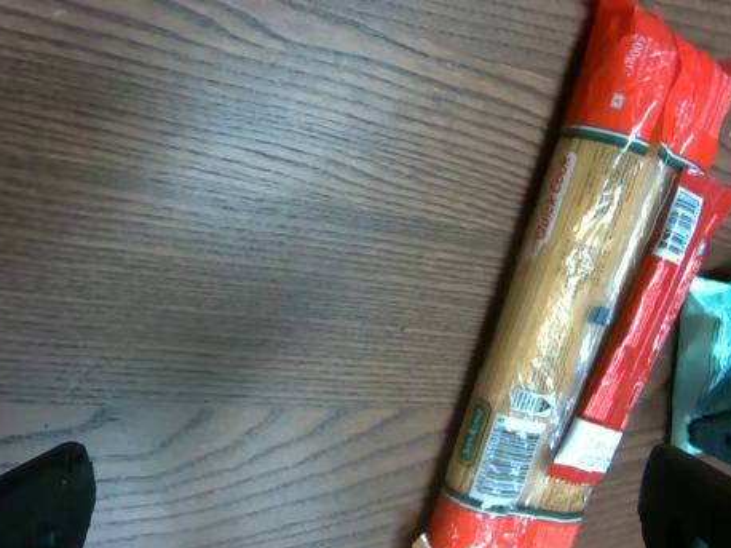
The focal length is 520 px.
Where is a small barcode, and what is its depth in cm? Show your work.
Pixel: (685, 210)
Opposite edges: (667, 259), (692, 194)
Span in the image = √((692 - 667)² + (259 - 194)²) = 70 px
True span ≈ 3.2 cm
Distance from the camera = focal length × true span / span in the image = 520 × 3.2 / 70 = 23.8 cm
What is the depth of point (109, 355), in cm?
19.8
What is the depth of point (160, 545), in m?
0.22
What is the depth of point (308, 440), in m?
0.24
